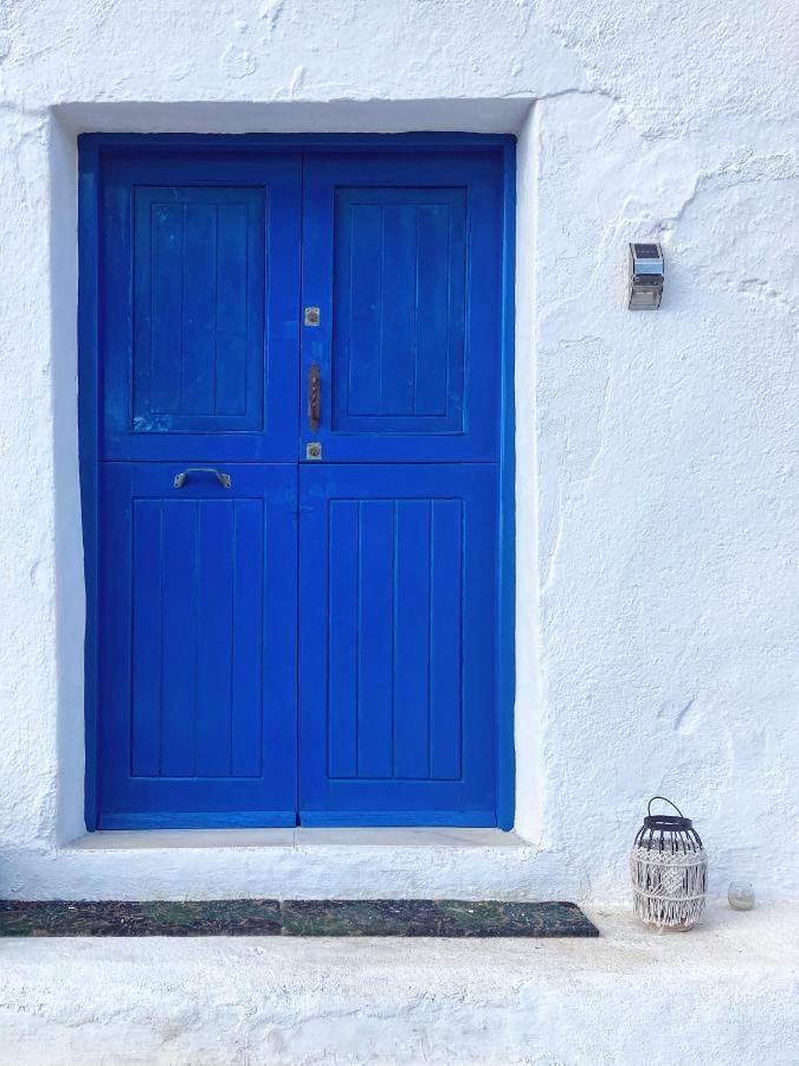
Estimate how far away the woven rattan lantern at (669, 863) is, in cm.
295.5
